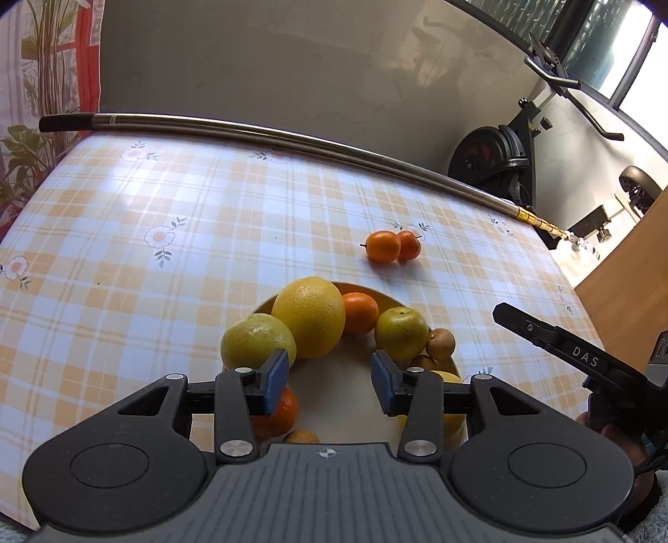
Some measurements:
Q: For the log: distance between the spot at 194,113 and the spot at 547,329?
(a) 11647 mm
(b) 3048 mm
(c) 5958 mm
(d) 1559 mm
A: (d)
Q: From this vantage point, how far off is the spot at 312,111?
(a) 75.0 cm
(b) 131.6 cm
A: (b)
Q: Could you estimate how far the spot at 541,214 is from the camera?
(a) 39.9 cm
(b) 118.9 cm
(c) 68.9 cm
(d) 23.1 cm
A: (b)
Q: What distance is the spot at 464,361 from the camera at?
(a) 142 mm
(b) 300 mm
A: (b)
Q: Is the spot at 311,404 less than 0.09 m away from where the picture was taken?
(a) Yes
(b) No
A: (b)
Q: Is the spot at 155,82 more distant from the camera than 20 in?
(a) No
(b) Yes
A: (b)
